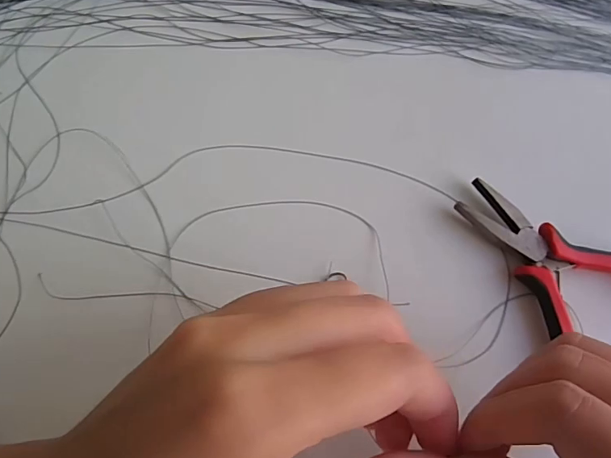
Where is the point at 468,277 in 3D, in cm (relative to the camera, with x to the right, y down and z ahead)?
(6.6, 1.9, 19.2)

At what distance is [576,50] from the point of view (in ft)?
0.750

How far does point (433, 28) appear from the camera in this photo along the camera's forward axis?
22.4 cm

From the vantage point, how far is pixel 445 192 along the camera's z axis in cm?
19.9

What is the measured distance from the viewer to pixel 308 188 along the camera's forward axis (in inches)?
7.83

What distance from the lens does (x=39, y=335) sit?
17.8 centimetres

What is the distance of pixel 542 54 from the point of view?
225mm

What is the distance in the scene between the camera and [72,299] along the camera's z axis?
0.599 ft

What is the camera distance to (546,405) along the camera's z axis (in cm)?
10.5

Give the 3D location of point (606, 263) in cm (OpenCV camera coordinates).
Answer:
(13.0, 1.3, 18.6)

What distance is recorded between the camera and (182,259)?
0.189m
